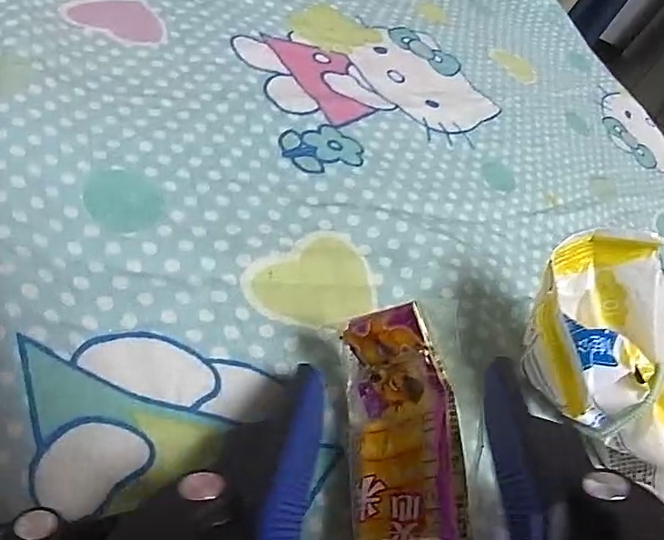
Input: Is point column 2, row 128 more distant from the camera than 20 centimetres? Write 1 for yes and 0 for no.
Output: 0
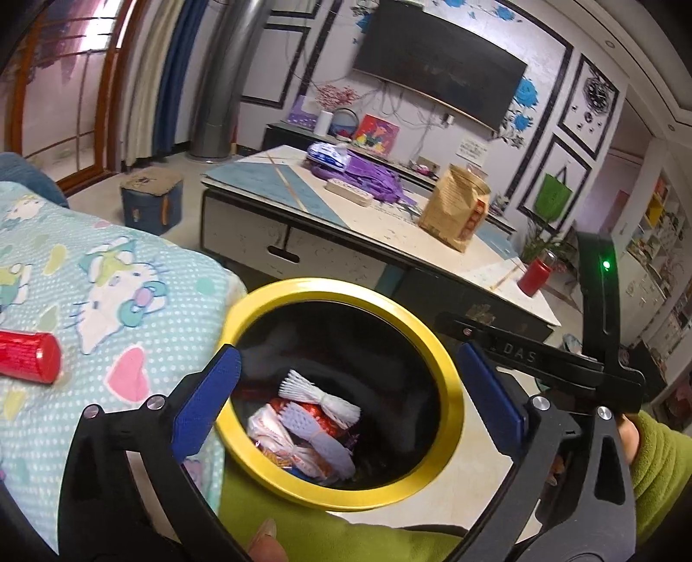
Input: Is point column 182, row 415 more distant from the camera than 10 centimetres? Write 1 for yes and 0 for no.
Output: 0
